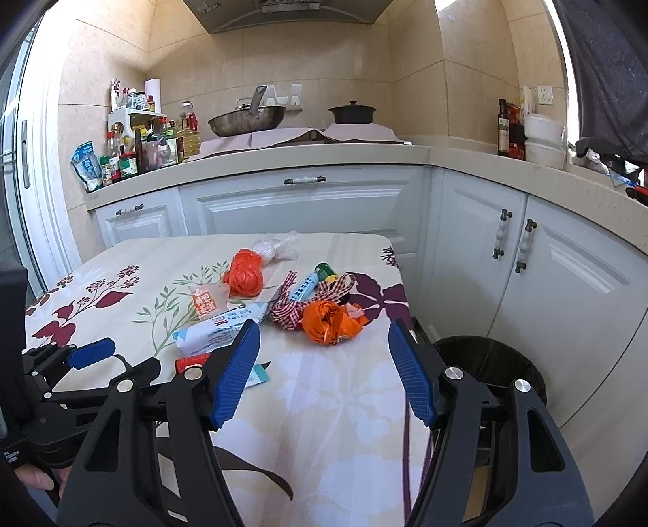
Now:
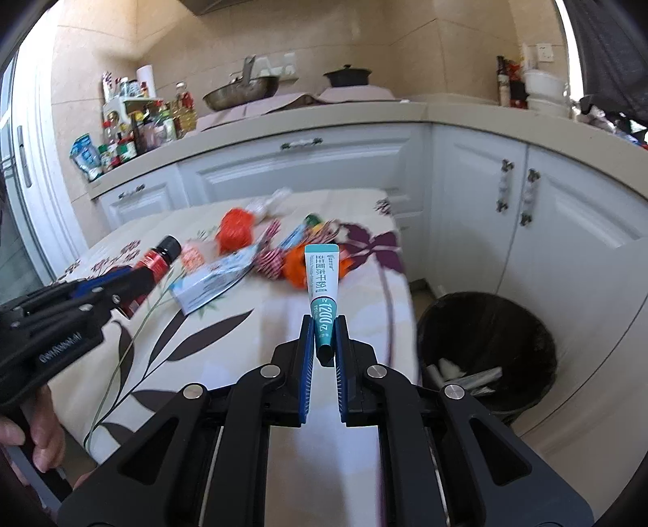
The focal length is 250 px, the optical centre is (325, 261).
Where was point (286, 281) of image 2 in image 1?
[301, 333]
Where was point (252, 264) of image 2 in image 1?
[268, 314]
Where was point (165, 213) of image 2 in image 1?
[162, 239]
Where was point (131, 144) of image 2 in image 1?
[132, 160]
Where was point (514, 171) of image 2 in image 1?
[512, 220]
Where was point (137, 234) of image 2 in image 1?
[135, 257]
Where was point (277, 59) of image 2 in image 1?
[283, 89]
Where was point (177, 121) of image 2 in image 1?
[180, 142]
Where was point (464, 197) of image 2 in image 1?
[460, 241]
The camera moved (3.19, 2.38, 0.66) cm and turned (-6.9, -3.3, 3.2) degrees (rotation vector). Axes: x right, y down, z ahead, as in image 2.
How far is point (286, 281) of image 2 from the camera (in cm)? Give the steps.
In image 1: (301, 333)
Lens distortion: small
With the camera's turn undone = (301, 333) rotated by (6.9, 3.3, -3.2) degrees = (319, 302)
Parallax in x = 319 - 286 = 33 px
Pixels from centre = 319 - 325 = -6 px
Depth = (focal length * move right - pixels from centre * move ahead) / parallax = (250 * 3.19 - (-6) * 0.66) / 33 = (797.5 - (-3.96)) / 33 = 801.46 / 33 = 24.3 cm
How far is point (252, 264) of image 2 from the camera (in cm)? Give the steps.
In image 1: (268, 314)
Lens distortion: small
With the camera's turn undone = (268, 314) rotated by (6.9, 3.3, -3.2) degrees = (286, 285)
Parallax in x = 286 - 252 = 34 px
Pixels from centre = 286 - 325 = -39 px
Depth = (focal length * move right - pixels from centre * move ahead) / parallax = (250 * 3.19 - (-39) * 0.66) / 34 = (797.5 - (-25.74)) / 34 = 823.24 / 34 = 24.2 cm
